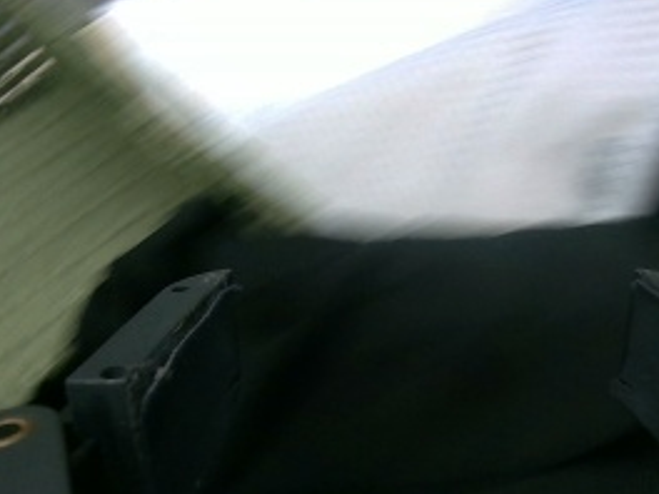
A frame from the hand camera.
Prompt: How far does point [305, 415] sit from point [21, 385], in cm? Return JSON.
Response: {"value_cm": 14.6}

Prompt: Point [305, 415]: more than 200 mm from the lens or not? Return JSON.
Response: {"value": true}

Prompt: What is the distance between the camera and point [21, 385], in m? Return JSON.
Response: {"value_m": 0.283}

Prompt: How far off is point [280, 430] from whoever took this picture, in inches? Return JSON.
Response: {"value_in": 9.6}

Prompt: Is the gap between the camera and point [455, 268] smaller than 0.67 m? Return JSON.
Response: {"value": true}

